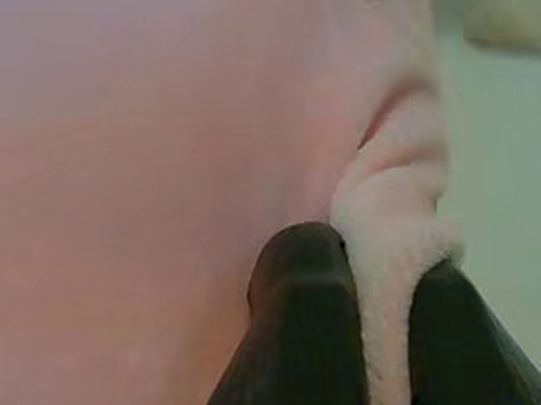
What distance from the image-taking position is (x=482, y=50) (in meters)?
0.889

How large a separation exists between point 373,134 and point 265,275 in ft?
0.147

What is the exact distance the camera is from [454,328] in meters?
0.066

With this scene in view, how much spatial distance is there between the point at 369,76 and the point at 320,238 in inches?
1.87

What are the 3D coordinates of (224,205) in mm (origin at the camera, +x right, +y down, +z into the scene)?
(-7, 0, 106)

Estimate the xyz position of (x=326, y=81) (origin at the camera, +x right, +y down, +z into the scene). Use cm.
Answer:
(1.0, -2.2, 11.9)

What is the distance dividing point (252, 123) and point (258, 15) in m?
0.023

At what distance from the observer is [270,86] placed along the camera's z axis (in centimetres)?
11.6

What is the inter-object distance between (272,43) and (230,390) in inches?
2.87

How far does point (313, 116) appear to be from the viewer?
11.5cm

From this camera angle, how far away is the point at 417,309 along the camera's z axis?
69 millimetres

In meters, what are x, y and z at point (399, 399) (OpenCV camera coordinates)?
(0.012, 0.019, 0.064)

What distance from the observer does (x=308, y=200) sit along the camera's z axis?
10.7 centimetres

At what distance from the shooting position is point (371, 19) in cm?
13.1

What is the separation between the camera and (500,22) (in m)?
0.856

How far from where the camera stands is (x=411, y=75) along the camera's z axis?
125 mm
